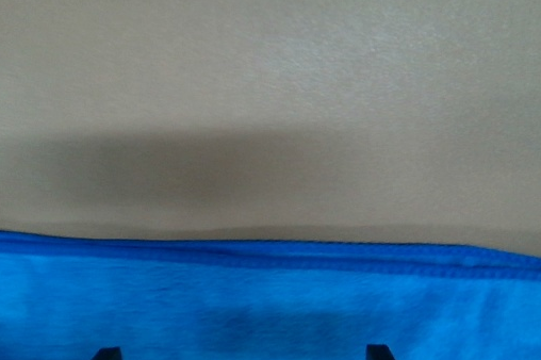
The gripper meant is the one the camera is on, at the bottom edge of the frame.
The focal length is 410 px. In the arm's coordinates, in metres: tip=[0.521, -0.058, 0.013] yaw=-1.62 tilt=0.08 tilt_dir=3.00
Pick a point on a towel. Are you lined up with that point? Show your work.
Towel: at (242, 336)
Spot straight below the gripper: (247, 330)
Gap right in the image ≈ -0.003 m
Gap up in the image ≈ -0.003 m
Image right, in the arm's axes = (cos(yaw), sin(yaw)) = (cos(-1.62), sin(-1.62)) = (-0.049, -0.999)
Image up, in the arm's axes = (-sin(yaw), cos(yaw)) = (0.999, -0.049)
Move = gap right · image right + gap up · image up = -0.003 · (-0.049, -0.999) + (-0.003) · (0.999, -0.049) = (-0.003, 0.003) m
Goal = tip + move = (0.521, -0.058) + (-0.003, 0.003) = (0.518, -0.055) m
Distance to move = √((-0.003)² + 0.003²) = 0.004 m
Lined up (within 0.02 m)? 0.004 < 0.02, so yes
